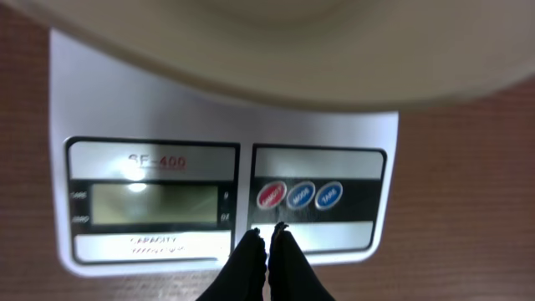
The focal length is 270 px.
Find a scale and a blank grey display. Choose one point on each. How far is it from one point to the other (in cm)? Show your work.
Scale: at (218, 125), depth ≈ 11.5 cm
Blank grey display: at (155, 203), depth ≈ 11.6 cm
Offset across the image ≈ 4.3 cm
Depth offset = 11.6 − 11.5 = 0.1 cm
Straight-line distance = √(offset across the image² + depth offset²) = √(4.3² + 0.1²) = 4.3 cm
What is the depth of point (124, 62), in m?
0.103
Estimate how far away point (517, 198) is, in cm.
18.5
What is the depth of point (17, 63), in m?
0.116
